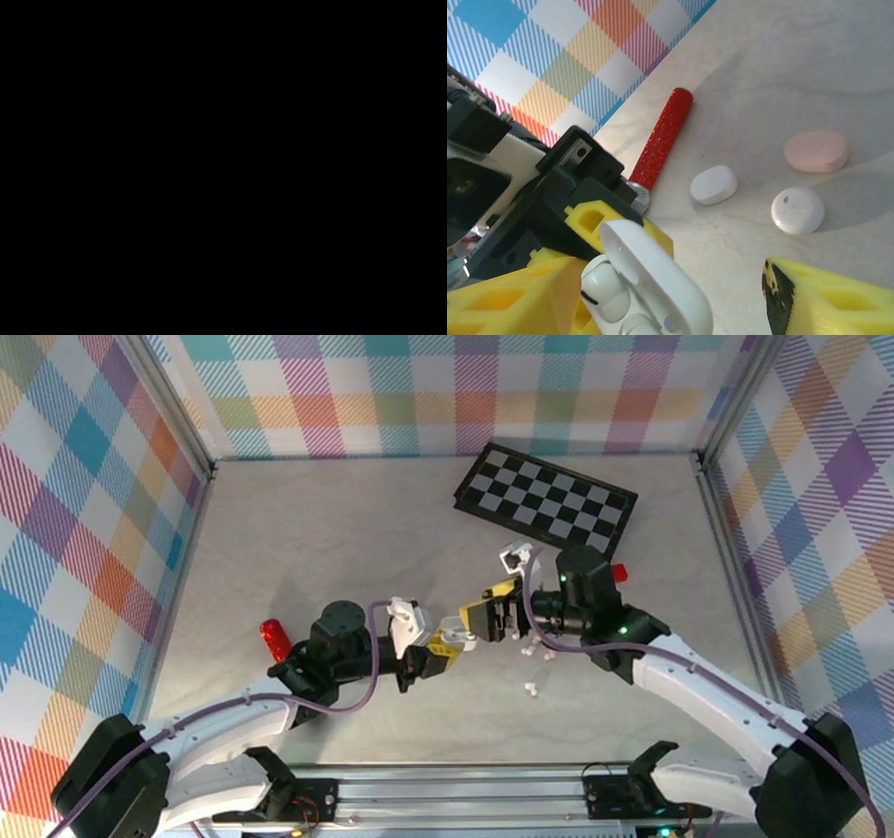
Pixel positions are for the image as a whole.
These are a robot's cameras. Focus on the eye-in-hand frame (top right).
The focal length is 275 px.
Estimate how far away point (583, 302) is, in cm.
12.4
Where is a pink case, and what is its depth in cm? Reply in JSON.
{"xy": [816, 151], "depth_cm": 27.8}
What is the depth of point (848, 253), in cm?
24.1
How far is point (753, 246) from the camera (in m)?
0.297
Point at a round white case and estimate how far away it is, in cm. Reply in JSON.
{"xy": [797, 210], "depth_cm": 26.5}
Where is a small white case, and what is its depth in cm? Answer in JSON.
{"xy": [712, 184], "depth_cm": 33.9}
